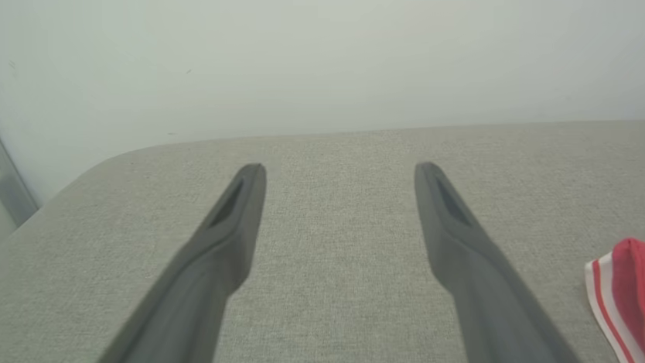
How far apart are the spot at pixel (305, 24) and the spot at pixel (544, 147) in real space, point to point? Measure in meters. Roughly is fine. 0.38
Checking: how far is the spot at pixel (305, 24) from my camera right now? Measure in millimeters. 564
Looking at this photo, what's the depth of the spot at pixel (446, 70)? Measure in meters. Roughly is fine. 0.58
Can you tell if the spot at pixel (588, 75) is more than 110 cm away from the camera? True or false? False.
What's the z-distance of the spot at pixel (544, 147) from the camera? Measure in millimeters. 386
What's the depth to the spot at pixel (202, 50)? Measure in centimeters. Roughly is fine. 61
